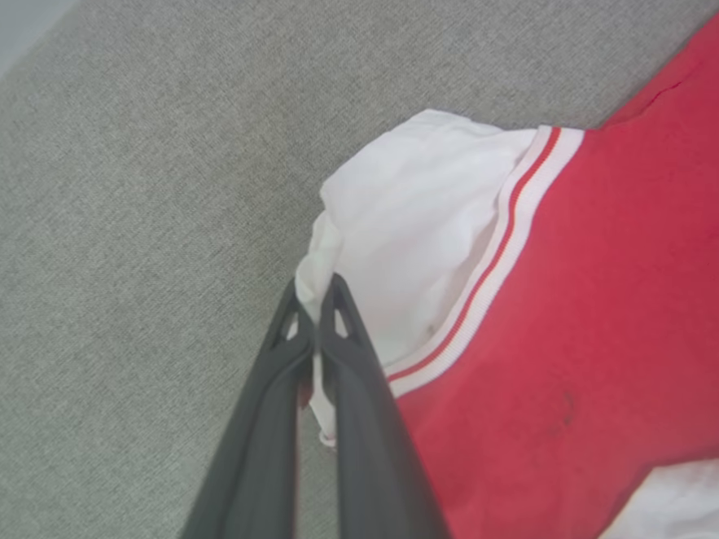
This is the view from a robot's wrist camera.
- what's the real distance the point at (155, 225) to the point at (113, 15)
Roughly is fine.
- 115 mm.
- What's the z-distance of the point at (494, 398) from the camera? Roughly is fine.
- 177 mm.
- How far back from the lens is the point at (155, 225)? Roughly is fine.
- 181 mm.
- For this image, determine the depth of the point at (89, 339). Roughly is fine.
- 181 mm.
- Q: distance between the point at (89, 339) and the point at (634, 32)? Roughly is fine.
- 292 mm.
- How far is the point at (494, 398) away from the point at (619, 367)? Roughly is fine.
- 57 mm.
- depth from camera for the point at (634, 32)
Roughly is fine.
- 181 mm.
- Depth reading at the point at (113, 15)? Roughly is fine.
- 190 mm.
